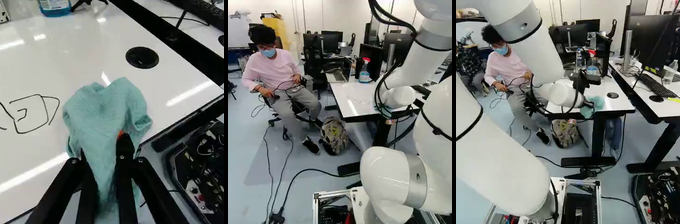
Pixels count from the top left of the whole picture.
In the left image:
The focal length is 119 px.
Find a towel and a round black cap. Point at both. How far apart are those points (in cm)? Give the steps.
Towel: pixel (105, 110), depth ≈ 15.0 cm
Round black cap: pixel (141, 58), depth ≈ 31.8 cm
Gap in the image plane ≈ 17.0 cm
Depth gap = 31.8 - 15.0 = 16.8 cm
Straight-line distance = √(gap in the image plane² + depth gap²) = √(17.0² + 16.8²) = 23.9 cm
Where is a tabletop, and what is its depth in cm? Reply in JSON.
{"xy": [8, 160], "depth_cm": 19.3}
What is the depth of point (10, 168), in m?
0.187
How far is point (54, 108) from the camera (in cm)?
24.3
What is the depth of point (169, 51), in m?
0.334
